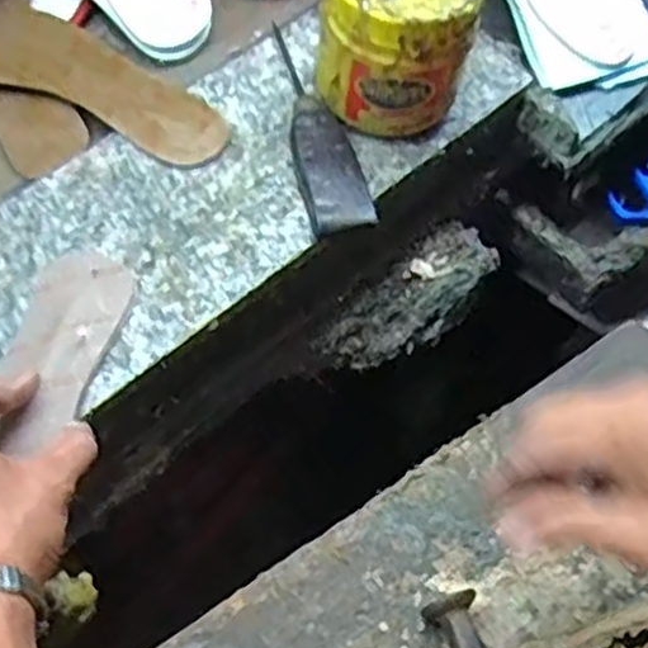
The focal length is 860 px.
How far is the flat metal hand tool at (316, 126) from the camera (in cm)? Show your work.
Edge pixels: (274, 24), (341, 232)
Actual size across the view ~ 14.4 cm
Size in pixels = sqrt((341 - 274)**2 + (232 - 24)**2) = 219 px
Depth = focal length * actual size / size in pixels = 860 * 14.4 / 219 = 56.5 cm
